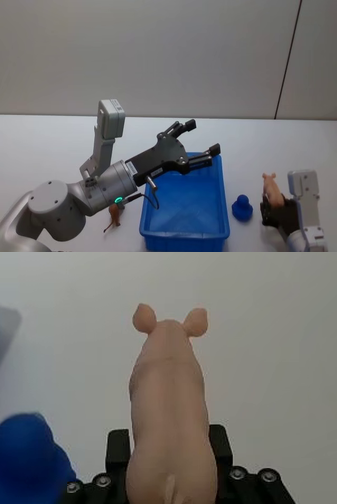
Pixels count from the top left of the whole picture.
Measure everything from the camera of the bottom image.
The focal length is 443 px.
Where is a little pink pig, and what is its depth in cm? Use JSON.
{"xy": [168, 398], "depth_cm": 15.3}
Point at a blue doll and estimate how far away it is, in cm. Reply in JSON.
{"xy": [17, 476], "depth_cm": 17.8}
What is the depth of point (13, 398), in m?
0.249
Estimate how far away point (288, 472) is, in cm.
22.6
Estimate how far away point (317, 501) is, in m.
0.215
